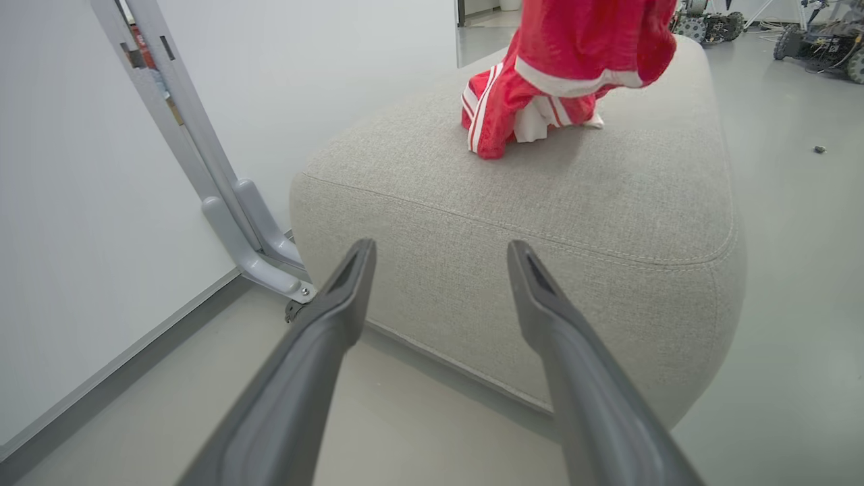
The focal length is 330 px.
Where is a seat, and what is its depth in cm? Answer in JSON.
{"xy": [541, 202], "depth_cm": 31.2}
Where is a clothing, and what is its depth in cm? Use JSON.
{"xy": [541, 87], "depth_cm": 27.4}
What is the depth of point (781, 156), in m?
0.99
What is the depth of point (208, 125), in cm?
57.8
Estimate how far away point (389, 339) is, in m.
0.60
